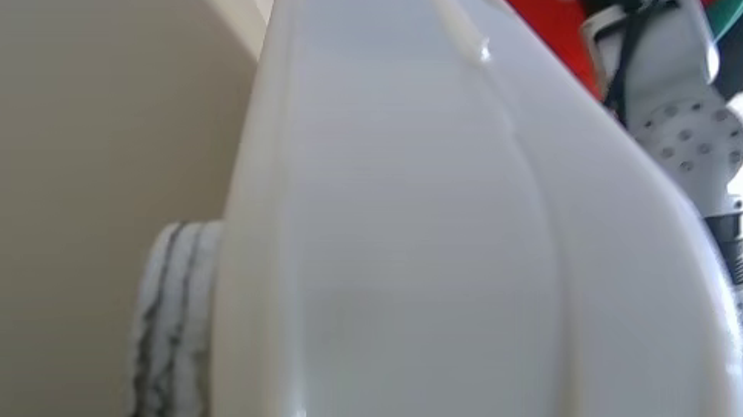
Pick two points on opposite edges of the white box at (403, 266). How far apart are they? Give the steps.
Actual size ≈ 5.7 cm
Edges: (217, 266), (722, 266)
Size in the image = 722 - 217 = 505 px
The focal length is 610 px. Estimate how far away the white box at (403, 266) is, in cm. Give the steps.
Depth = focal length · actual size / size in the image = 610 · 5.7 / 505 = 6.9 cm
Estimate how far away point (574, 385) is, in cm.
6.4
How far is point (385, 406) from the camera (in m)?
0.064
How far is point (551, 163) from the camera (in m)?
0.072
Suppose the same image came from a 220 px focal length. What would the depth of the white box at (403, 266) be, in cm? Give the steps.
Depth = focal length · actual size / size in the image = 220 · 5.7 / 505 = 2.5 cm
